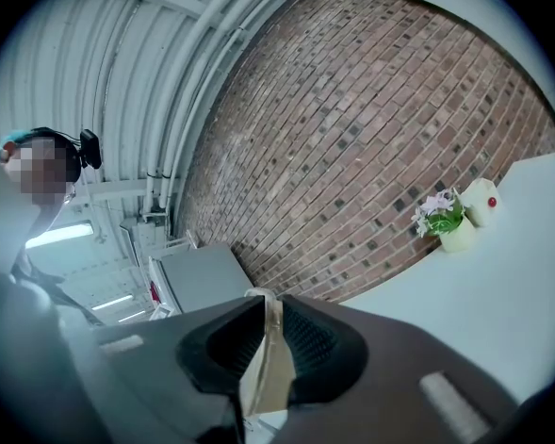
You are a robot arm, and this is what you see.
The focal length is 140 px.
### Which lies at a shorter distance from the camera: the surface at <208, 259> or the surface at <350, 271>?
the surface at <350, 271>

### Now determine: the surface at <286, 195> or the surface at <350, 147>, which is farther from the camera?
the surface at <286, 195>

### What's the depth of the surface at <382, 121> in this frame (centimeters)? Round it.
about 43 centimetres

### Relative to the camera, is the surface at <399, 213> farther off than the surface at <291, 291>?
no

